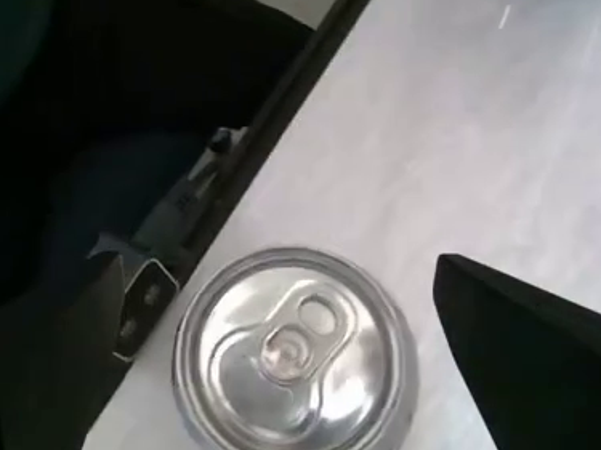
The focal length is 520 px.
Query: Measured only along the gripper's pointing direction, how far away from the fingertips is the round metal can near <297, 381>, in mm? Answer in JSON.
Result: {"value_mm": 81}
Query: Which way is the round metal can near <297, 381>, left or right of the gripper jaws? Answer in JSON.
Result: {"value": "right"}
